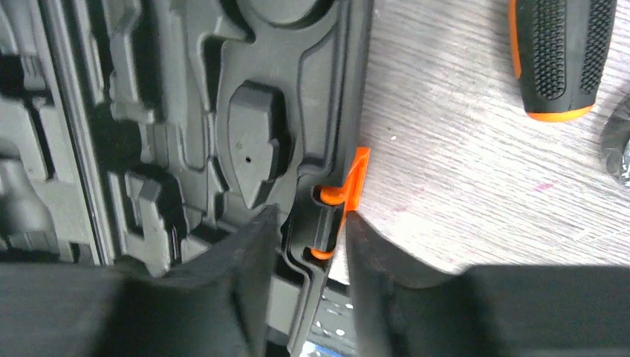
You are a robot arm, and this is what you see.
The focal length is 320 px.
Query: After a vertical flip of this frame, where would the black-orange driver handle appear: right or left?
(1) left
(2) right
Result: 2
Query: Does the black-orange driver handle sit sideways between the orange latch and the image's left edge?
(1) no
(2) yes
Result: 1
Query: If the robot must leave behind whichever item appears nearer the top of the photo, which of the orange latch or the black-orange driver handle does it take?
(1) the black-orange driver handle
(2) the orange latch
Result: 2
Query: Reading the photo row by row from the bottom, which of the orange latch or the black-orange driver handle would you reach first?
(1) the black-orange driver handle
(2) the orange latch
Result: 2
